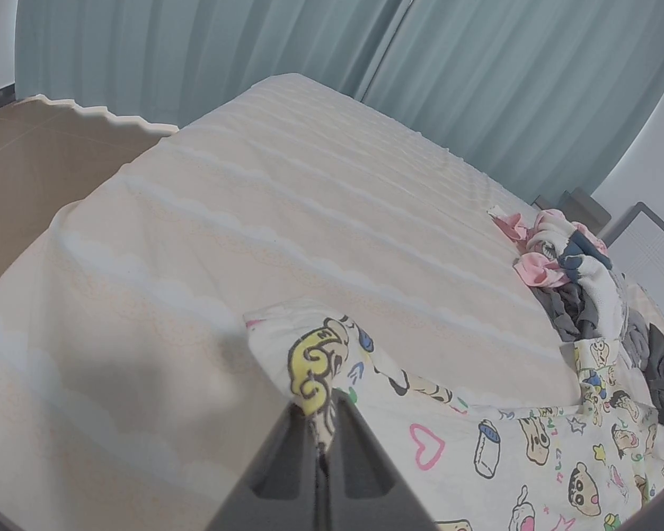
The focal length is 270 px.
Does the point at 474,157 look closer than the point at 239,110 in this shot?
No

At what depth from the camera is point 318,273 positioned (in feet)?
0.662

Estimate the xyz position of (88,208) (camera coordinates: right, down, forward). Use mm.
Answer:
(-174, -39, 152)

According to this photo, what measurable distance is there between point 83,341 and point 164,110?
1.279 metres

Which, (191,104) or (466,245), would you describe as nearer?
(466,245)

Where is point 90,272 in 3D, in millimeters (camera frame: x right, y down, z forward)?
(-133, 6, 120)

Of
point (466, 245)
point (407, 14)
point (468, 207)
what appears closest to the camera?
point (466, 245)

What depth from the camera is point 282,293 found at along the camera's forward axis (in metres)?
0.174

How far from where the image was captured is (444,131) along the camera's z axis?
43.62 inches

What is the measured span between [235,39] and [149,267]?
110.4 cm

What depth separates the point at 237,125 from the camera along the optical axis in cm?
33.0

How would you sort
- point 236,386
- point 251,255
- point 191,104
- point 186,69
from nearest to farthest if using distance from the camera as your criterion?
point 236,386, point 251,255, point 186,69, point 191,104

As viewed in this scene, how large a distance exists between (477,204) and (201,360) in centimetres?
61.3

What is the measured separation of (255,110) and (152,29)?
91.1cm

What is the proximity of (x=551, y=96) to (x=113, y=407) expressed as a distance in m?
1.689

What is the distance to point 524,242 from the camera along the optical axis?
496mm

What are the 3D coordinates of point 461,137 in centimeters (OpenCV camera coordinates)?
(60.5, -58.2, 113.0)

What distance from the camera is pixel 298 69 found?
90.4 centimetres

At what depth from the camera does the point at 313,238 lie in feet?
0.747

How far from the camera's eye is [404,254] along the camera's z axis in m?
0.273

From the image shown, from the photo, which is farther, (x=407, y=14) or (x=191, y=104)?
(x=191, y=104)

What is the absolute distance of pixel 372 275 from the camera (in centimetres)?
22.8

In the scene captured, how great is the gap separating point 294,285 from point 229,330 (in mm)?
57
